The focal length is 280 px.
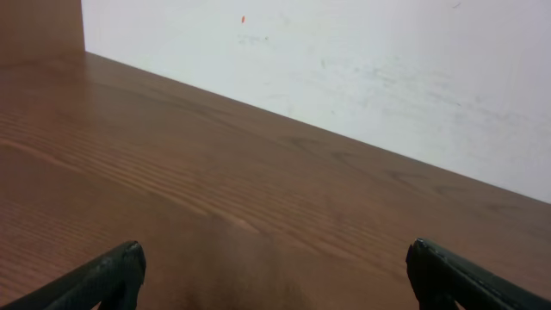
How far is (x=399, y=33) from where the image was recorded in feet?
1.652

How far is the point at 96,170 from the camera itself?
337 mm

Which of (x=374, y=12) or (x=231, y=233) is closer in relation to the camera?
(x=231, y=233)

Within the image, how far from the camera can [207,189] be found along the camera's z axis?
0.361m

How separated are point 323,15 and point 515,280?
1.656 ft

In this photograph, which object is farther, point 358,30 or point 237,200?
point 358,30

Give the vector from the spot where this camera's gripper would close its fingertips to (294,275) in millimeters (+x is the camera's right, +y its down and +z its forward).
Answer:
(19, 90, 193)

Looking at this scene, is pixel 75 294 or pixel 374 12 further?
pixel 374 12

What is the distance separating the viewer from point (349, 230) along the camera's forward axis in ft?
1.202

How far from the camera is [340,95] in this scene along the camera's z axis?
1.885 feet

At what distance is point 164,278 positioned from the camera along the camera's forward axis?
0.249 meters

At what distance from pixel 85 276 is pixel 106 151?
1.157ft

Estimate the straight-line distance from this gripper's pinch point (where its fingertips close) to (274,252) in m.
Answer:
0.221

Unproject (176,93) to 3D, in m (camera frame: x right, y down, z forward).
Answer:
(-0.208, -0.128, 0.573)

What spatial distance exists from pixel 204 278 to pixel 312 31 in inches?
18.20

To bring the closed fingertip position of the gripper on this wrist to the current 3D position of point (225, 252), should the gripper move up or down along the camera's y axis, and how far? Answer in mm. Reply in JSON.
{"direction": "down", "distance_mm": 66}

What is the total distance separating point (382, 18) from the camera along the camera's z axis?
49.8cm

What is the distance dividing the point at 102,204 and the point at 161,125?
0.629ft

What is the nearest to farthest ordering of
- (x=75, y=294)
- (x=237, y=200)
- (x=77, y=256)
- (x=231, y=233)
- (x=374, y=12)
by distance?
1. (x=75, y=294)
2. (x=77, y=256)
3. (x=231, y=233)
4. (x=237, y=200)
5. (x=374, y=12)

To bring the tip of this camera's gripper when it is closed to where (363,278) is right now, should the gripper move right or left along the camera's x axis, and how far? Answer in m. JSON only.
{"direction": "right", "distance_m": 0.096}

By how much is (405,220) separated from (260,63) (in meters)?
0.397

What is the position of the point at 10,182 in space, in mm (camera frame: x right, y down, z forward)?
(-280, 28, 290)

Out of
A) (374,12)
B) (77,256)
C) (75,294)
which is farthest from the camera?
(374,12)

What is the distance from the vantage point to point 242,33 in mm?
553

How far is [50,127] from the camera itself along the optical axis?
1.252 ft

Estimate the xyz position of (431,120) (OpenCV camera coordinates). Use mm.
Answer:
(313, -72, 564)

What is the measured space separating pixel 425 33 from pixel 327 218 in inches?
15.04
